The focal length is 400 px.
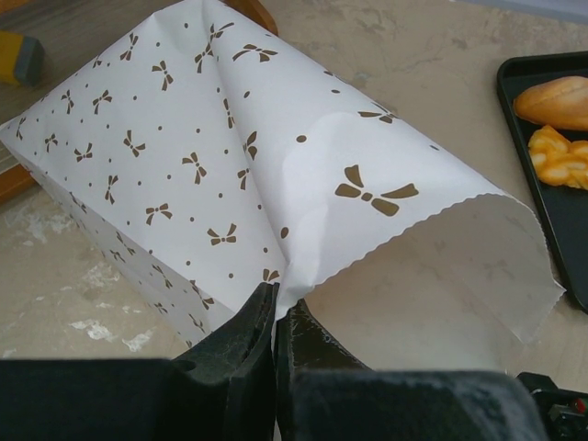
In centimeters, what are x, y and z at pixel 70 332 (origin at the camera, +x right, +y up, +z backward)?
(-20.4, -10.2, -35.9)

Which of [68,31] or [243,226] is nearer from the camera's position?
[243,226]

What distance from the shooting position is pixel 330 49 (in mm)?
485

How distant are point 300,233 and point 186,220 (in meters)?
0.094

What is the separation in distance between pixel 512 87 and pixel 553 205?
0.548ft

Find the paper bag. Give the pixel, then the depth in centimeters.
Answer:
[209,147], 20.6 centimeters

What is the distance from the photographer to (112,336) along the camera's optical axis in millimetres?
366

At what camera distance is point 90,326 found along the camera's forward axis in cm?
36.4

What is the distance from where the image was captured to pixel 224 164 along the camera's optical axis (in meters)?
0.201

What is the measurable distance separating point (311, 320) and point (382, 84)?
44.6 cm

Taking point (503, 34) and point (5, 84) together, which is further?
point (503, 34)

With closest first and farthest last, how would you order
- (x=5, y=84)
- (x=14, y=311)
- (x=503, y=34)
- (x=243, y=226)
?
(x=243, y=226)
(x=14, y=311)
(x=5, y=84)
(x=503, y=34)

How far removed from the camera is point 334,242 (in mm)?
128

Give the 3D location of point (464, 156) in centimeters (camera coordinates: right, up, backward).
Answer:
(21.3, 8.0, -49.0)

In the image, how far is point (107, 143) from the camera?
239 mm

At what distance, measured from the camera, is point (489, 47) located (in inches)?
21.23

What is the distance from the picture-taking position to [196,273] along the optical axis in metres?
0.197

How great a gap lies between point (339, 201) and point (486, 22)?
55.9 cm
